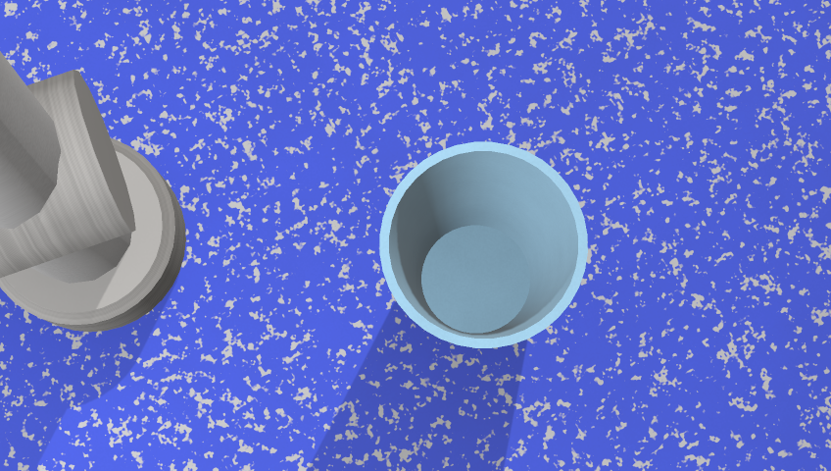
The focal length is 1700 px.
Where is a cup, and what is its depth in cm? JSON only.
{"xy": [483, 244], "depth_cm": 62.8}
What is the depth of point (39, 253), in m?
0.501
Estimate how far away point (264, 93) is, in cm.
64.2
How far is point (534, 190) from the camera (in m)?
0.562
